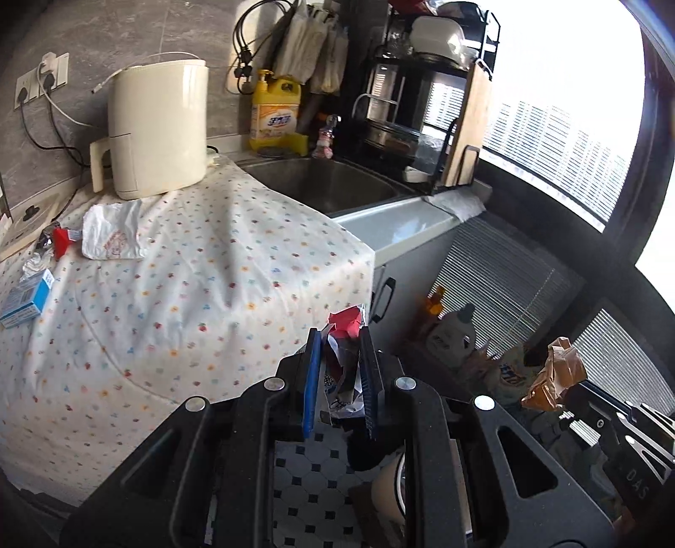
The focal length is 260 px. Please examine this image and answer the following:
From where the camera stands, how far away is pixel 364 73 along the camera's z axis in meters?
0.617

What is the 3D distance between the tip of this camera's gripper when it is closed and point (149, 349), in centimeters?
17.4

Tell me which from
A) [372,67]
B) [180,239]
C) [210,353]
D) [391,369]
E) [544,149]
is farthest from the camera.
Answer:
[372,67]

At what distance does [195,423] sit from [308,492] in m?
1.044

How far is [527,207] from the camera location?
0.573 meters

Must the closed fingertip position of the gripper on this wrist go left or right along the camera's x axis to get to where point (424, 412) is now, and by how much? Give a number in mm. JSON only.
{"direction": "right", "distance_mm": 24}

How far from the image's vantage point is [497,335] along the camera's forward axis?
2.491ft

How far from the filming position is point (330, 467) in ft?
2.669

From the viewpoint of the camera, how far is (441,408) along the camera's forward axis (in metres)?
0.061

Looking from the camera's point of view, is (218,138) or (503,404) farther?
(503,404)

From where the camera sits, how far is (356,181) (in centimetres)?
65.0

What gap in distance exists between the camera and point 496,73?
0.486 m

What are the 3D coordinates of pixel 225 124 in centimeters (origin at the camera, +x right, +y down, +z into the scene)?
(-31.5, -41.4, 60.5)

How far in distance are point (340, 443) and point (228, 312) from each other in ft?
3.177

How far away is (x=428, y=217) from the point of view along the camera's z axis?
1.557 ft

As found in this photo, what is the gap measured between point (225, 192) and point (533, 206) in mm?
758

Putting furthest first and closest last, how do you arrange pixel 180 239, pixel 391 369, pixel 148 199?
1. pixel 148 199
2. pixel 180 239
3. pixel 391 369

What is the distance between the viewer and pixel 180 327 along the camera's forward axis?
0.656ft

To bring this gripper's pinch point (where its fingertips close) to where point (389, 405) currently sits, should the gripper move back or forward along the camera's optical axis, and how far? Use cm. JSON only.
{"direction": "back", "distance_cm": 6.1}

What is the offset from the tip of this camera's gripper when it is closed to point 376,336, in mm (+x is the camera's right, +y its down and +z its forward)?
(98, 129, 494)

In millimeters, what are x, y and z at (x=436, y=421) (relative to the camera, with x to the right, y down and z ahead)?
(26, 40, 56)

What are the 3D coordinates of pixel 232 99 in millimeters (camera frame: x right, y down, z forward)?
(-292, -478, 568)

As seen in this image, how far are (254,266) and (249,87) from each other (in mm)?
594

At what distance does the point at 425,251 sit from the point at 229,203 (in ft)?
1.288

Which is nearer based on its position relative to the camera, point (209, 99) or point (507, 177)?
point (209, 99)

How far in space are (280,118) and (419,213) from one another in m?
0.476

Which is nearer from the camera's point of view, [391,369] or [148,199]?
[391,369]
